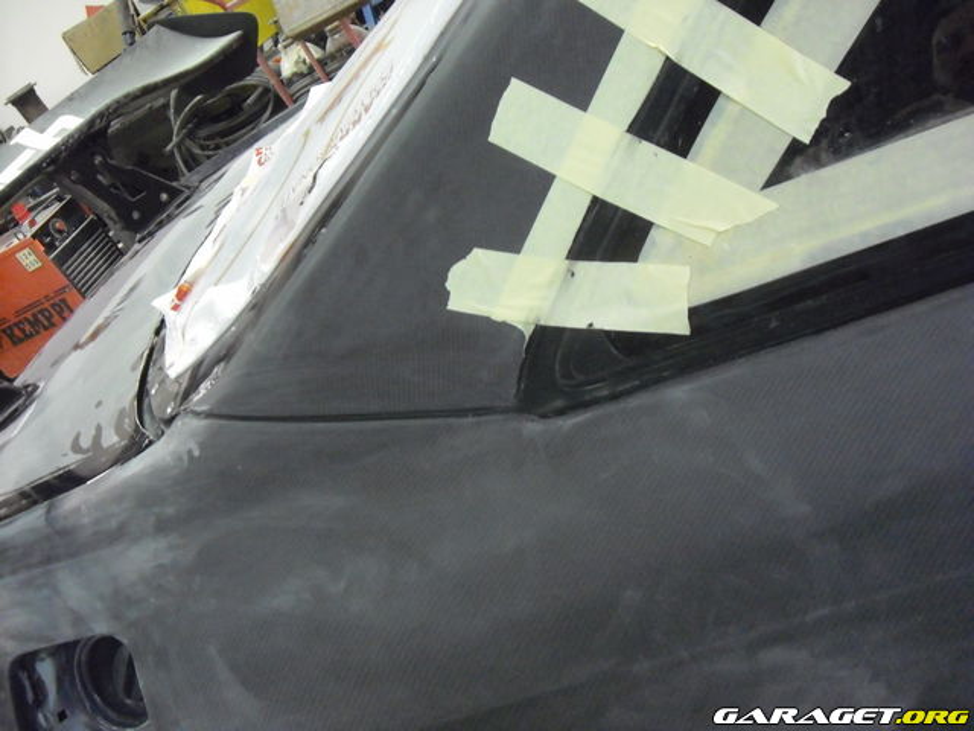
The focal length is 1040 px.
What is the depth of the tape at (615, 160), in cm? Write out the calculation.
Opposite edges: (499, 103), (750, 222)
Physical size ≈ 20.0 cm
Apparent size = sqrt((750 - 499)^2 + (222 - 103)^2) = 278 px
Depth = focal length * physical size / apparent size = 1040 * 20.0 / 278 = 74.8 cm
